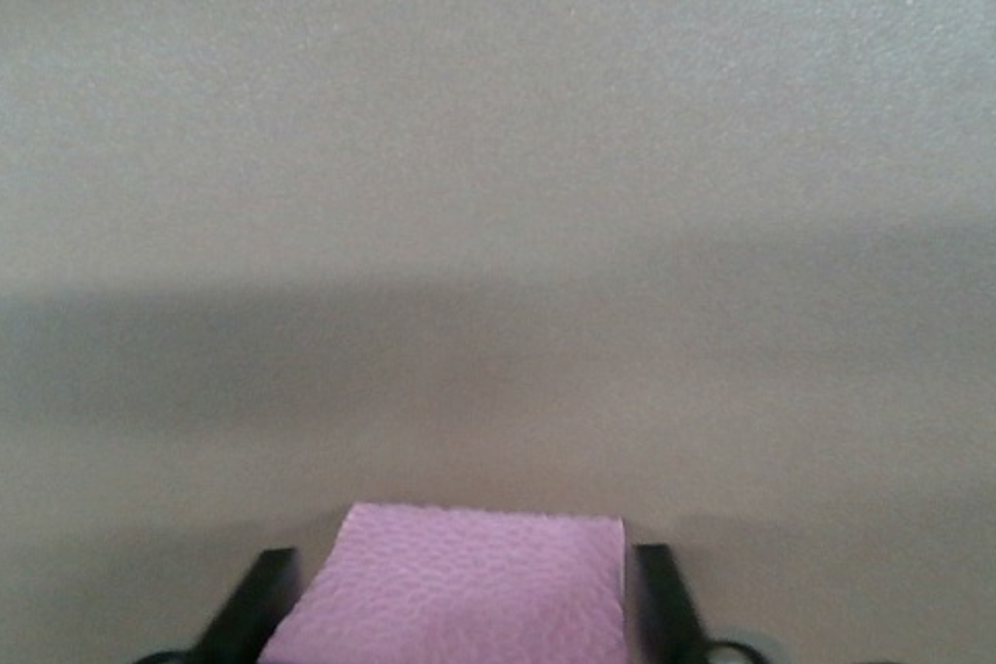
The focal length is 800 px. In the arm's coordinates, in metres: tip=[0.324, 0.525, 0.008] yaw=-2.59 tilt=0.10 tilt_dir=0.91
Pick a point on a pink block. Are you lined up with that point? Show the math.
Pink block: pixel (475, 619)
Spot straight below the gripper: (468, 574)
Offset right in the image: about 0.006 m
Offset up in the image: about 0.009 m, ignoring height (the point only appears below the landing spot because of the viewpoint)
Image right, in the arm's axes = (cos(yaw), sin(yaw)) = (cos(-2.59), sin(-2.59)) = (-0.852, -0.524)
Image up, in the arm's axes = (-sin(yaw), cos(yaw)) = (0.524, -0.852)
Move = offset right * image right + offset up * image up = 0.006 * (-0.852, -0.524) + 0.009 * (0.524, -0.852) = (0.000, -0.011) m
Target = tip + move = (0.324, 0.525) + (0.000, -0.011) = (0.324, 0.514) m
Distance to move = sqrt(0.000^2 + (-0.011)^2) = 0.011 m
Lined up (within 0.02 m)? 0.011 < 0.02, so yes
